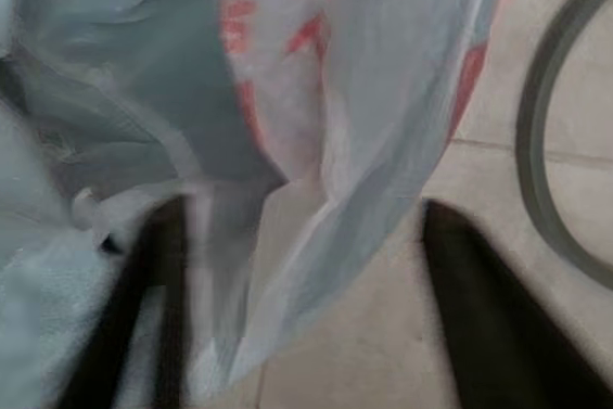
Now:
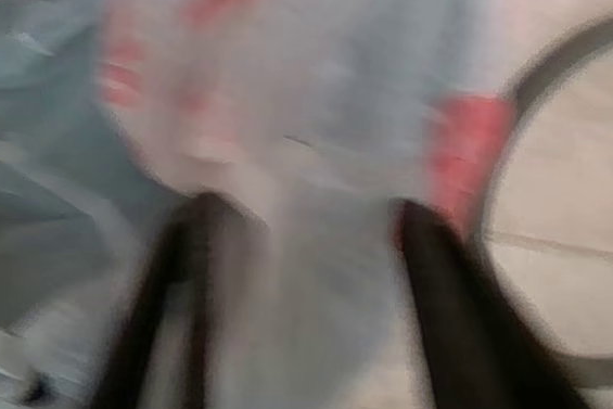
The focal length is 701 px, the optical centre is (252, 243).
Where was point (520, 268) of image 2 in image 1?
[580, 187]
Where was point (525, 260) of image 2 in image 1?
[586, 179]
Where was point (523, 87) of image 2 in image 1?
[572, 6]
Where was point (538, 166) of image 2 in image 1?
[595, 83]
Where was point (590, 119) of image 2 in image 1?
out of view
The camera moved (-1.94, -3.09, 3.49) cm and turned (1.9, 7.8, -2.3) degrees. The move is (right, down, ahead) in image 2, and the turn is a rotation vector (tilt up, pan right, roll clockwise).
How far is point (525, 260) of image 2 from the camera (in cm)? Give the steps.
Same point in image 1: (586, 179)
Lens distortion: small
With the camera's turn undone = (586, 179) rotated by (-1.9, -7.8, 2.3) degrees = (477, 216)
Shift in x = 477 − 525 = -48 px
Pixels from centre = 477 − 252 = 225 px
Depth = (focal length × move right − pixels from centre × move ahead) / shift = (701 × (-1.94) − 225 × 3.49) / (-48) = (-1359.94 − 785.25) / (-48) = -2145.19 / (-48) = 44.7 cm
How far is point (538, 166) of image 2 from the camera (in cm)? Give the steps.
Same point in image 1: (595, 83)
Lens distortion: small
With the camera's turn undone = (595, 83) rotated by (-1.9, -7.8, 2.3) degrees = (487, 126)
Shift in x = 487 − 538 = -51 px
Pixels from centre = 487 − 252 = 235 px
Depth = (focal length × move right − pixels from centre × move ahead) / shift = (701 × (-1.94) − 235 × 3.49) / (-51) = (-1359.94 − 820.15) / (-51) = -2180.09 / (-51) = 42.7 cm
